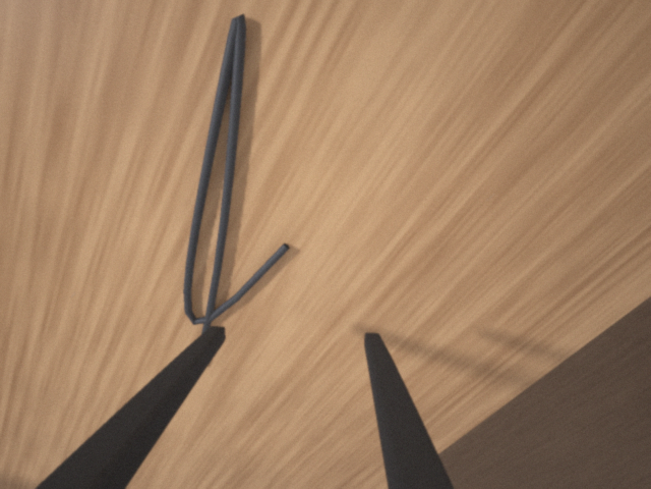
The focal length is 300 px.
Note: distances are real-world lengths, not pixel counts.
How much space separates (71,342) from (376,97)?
8.87 inches

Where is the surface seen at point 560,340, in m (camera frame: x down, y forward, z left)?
(0.066, 0.205, -0.162)

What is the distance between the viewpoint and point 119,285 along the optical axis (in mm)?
167

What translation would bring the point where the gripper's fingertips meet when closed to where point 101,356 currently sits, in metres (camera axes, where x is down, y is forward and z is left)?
(0.031, 0.061, 0.130)

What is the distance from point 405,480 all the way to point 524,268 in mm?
153

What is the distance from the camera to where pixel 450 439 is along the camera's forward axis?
0.256 m

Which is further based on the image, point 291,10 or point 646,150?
point 646,150

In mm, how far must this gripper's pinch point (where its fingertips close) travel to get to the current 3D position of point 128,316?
114

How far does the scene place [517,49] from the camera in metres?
0.122

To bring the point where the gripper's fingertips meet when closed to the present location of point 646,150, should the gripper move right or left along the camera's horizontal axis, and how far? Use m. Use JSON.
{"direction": "right", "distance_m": 0.169}

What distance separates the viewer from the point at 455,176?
0.147 metres

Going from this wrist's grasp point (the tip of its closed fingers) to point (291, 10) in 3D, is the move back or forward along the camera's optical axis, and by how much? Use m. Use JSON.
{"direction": "back", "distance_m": 0.018}

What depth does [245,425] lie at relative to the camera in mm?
233

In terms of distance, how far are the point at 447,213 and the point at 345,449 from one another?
221 millimetres

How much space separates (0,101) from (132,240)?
0.073 metres

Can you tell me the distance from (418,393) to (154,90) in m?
0.247

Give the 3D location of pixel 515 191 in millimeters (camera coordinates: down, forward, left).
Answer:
(-27, 152, -96)

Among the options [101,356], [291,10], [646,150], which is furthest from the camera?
[101,356]

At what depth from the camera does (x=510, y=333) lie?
19.9 centimetres

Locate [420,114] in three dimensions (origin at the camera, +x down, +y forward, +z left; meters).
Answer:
(-0.058, 0.132, -0.042)

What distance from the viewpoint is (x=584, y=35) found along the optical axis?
12.1cm

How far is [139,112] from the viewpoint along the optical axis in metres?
0.127

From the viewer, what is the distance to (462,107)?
0.132m

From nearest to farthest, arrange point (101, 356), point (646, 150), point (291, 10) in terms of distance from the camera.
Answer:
point (291, 10) < point (646, 150) < point (101, 356)

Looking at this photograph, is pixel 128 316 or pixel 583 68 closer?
pixel 583 68

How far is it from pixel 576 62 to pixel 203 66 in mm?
155

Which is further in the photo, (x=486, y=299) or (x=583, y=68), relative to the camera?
(x=486, y=299)
